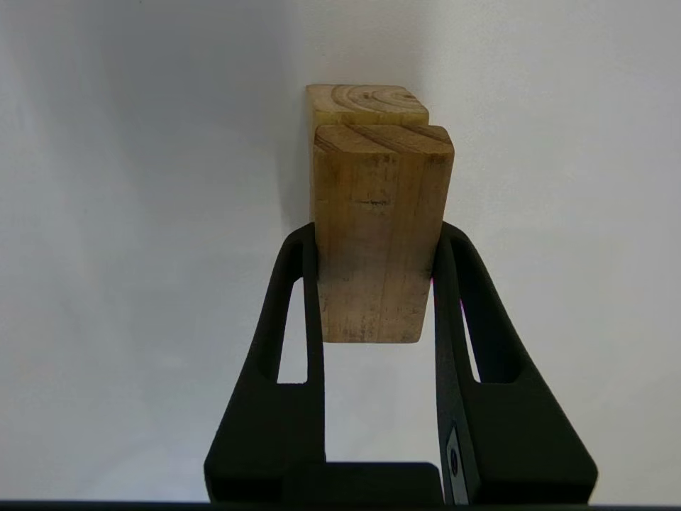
**Question:** Camera-to-surface at x=73, y=178 range? Answer in a sentence.
**Answer:** Relative to the camera, the surface at x=73, y=178 sits at a depth of 185 mm.

**Question:** What's the range from the camera to the surface at x=89, y=159? Answer in a sentence.
**Answer:** From the lens, the surface at x=89, y=159 is about 185 mm away.

**Question:** does the surface at x=50, y=361 sit closer to the lens than the surface at x=13, y=199 does
Write 1 for yes and 0 for no.
**Answer:** 0

**Question:** Give me the depth of the surface at x=216, y=303. Answer in a sentence.
**Answer:** The distance between the camera and the surface at x=216, y=303 comes out to 246 mm.

**Question:** Please report the distance between the lens and the surface at x=187, y=325. Answer in a sentence.
**Answer:** The z-distance from the camera to the surface at x=187, y=325 is 245 mm.

